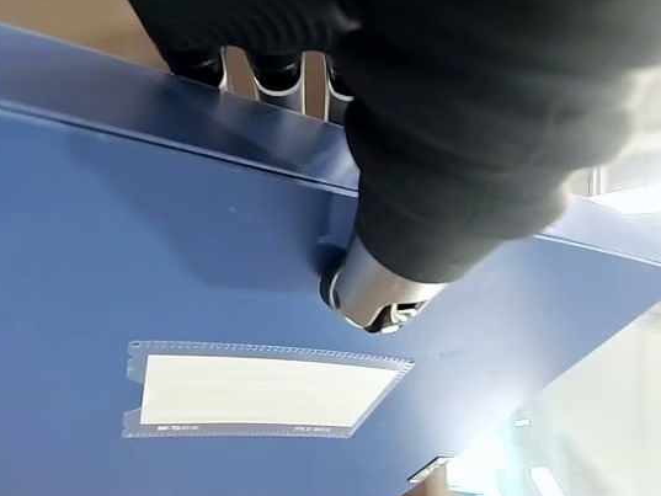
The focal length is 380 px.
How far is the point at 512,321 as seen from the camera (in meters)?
0.14

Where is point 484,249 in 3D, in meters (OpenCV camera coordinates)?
(0.029, 0.000, 0.073)

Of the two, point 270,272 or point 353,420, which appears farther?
point 353,420

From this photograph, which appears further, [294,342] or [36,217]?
[294,342]

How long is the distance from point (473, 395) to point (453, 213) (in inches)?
5.65

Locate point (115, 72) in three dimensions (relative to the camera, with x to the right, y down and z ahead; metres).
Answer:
(-0.056, -0.046, 0.099)

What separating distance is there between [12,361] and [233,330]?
0.07 meters

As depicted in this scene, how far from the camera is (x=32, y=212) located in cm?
8.4

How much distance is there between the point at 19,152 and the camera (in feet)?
0.25

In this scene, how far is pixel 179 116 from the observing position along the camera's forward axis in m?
0.09

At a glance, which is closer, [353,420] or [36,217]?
[36,217]

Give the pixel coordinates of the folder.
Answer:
[159,308]

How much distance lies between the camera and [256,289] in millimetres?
112

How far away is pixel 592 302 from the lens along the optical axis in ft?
0.48

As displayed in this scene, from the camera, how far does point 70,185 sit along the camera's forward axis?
0.270ft

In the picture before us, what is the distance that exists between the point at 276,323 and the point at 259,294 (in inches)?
0.56

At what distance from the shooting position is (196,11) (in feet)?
0.22

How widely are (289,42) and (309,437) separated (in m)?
0.17
